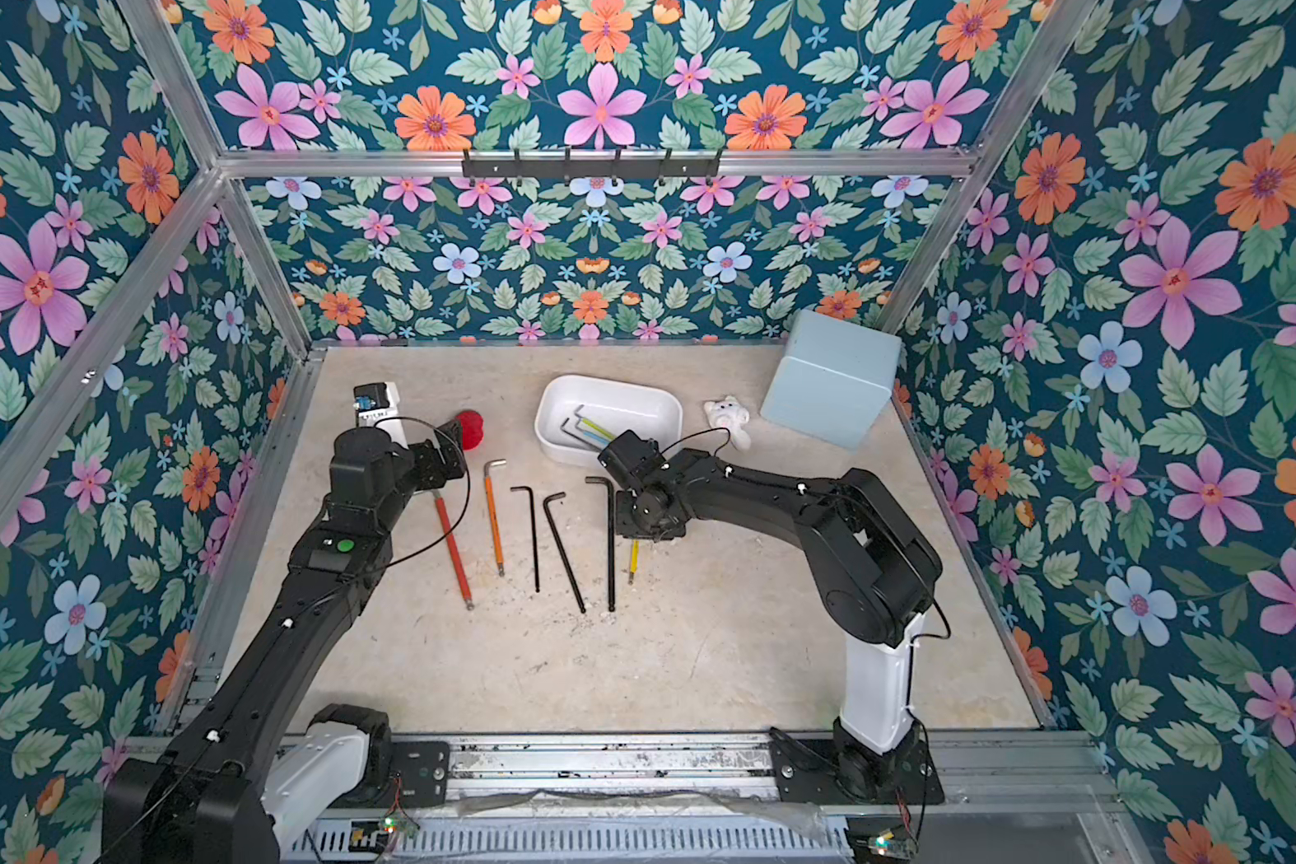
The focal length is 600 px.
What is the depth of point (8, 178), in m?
0.619
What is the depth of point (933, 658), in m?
0.847
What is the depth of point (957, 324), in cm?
103.0
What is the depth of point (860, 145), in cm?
94.6
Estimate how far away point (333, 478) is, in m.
0.591
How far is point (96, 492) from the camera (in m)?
0.744
